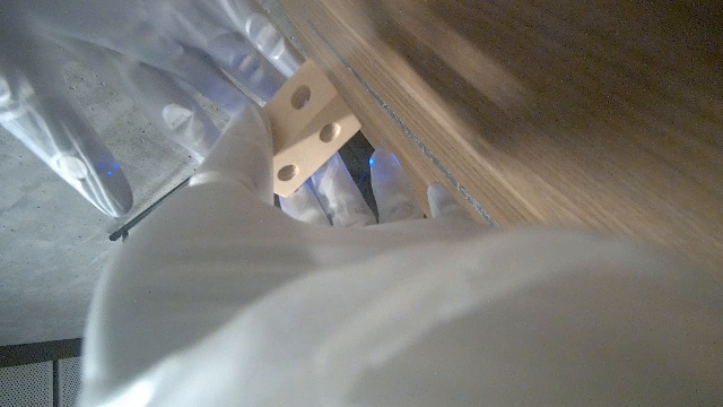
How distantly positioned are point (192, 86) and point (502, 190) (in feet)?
0.759

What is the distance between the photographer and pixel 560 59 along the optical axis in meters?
0.106

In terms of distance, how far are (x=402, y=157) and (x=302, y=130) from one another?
1.099ft

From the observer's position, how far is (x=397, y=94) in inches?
11.28

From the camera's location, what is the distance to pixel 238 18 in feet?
0.472

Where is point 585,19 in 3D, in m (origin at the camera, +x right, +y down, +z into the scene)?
(0.083, -0.063, 0.091)

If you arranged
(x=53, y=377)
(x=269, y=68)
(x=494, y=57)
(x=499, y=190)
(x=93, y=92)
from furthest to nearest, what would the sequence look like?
(x=53, y=377)
(x=93, y=92)
(x=499, y=190)
(x=269, y=68)
(x=494, y=57)

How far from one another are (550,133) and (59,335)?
182.5cm

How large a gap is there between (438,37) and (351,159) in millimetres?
495

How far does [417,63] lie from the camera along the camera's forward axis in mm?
209

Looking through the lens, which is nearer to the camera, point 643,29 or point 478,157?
point 643,29

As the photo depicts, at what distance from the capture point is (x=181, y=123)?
5.56 inches

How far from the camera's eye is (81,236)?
0.823 metres

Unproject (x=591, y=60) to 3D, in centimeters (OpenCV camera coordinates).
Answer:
(9.0, -5.2, 9.7)

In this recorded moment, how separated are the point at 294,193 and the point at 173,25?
10.5 centimetres

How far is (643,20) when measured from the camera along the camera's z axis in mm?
79

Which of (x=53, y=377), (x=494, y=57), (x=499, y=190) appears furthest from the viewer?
(x=53, y=377)

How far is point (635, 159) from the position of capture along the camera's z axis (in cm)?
10.3

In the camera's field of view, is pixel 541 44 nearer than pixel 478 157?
Yes

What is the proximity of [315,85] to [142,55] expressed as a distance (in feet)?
0.321

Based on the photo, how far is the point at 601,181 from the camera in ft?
0.401

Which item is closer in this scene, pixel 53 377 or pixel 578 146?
pixel 578 146

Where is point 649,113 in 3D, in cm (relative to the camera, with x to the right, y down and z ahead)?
(10.5, -3.2, 9.1)
